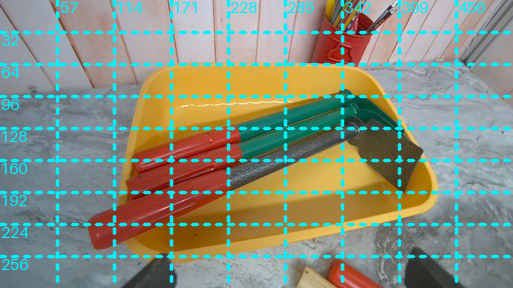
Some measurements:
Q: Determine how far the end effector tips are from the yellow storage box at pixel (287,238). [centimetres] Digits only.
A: 14
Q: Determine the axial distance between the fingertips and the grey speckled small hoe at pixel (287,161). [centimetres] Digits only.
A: 18
